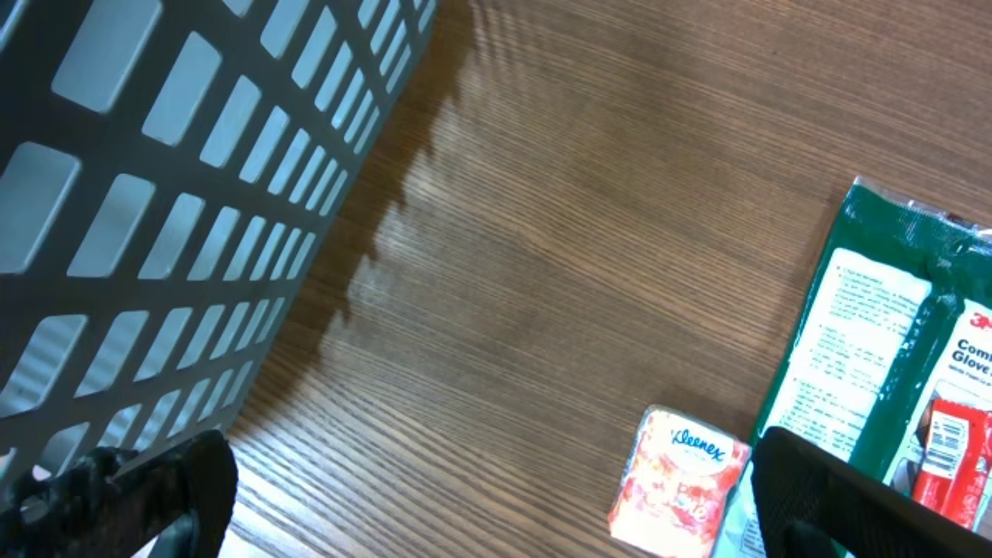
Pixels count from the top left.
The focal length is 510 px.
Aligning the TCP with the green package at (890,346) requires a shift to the right.
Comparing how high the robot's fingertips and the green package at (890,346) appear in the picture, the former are lower.
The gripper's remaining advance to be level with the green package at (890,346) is 0.16 meters.
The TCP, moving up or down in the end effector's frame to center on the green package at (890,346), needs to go 0.08 meters down.
